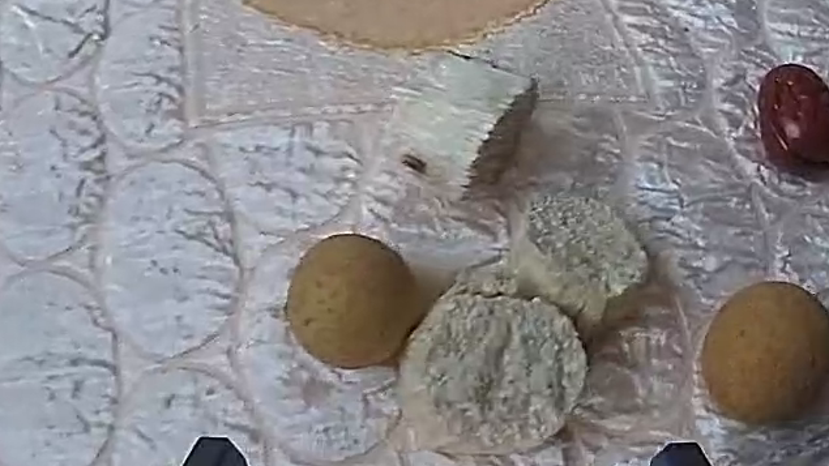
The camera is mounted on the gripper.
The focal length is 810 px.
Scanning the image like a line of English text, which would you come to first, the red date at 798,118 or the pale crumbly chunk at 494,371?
the pale crumbly chunk

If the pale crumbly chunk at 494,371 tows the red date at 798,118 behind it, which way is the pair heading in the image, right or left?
left

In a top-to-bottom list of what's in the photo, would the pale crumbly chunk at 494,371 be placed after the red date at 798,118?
yes

